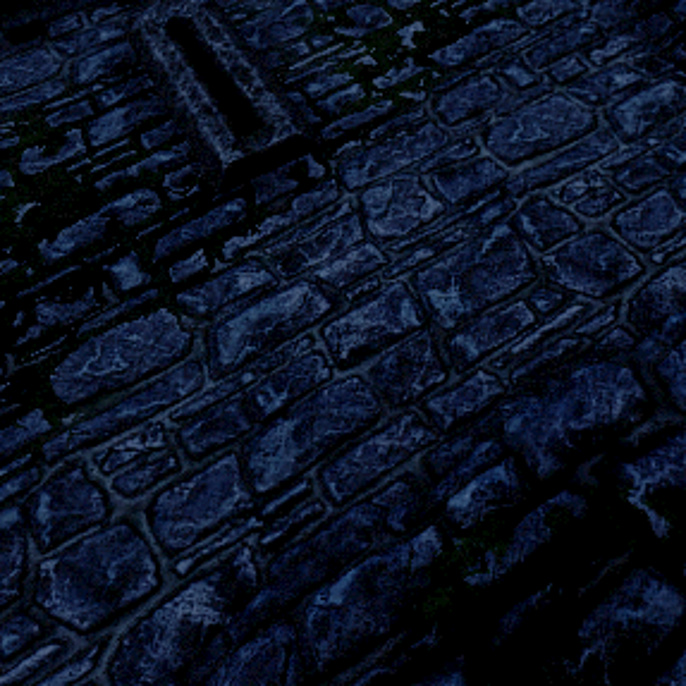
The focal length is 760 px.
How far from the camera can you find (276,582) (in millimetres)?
4509

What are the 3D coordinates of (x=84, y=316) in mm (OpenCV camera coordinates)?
(-1719, -226, 5819)

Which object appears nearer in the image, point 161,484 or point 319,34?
point 161,484

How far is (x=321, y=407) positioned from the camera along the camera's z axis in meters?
5.03

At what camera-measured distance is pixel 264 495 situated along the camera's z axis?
4817 millimetres

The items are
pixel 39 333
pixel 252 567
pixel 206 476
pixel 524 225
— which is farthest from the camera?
pixel 39 333

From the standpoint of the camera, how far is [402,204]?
227 inches

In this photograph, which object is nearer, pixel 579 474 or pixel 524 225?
pixel 579 474

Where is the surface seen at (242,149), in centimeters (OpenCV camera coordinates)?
(-77, -155, 622)

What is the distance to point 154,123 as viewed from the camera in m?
6.81

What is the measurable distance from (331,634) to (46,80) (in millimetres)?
5736

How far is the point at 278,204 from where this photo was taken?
602 cm

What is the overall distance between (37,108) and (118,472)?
3.75 metres

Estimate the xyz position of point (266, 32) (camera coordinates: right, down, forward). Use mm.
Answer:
(-714, -2959, 7240)

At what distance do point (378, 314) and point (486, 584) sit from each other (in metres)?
2.03

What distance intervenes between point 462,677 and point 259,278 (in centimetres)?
302

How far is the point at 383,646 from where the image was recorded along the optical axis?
12.8 ft

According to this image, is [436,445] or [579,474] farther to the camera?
[436,445]

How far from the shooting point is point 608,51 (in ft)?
20.4

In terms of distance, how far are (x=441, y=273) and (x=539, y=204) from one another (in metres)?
0.95

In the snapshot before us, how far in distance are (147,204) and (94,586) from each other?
112 inches

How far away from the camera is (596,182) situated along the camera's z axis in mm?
5493

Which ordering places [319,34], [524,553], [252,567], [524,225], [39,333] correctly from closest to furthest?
[524,553]
[252,567]
[524,225]
[39,333]
[319,34]
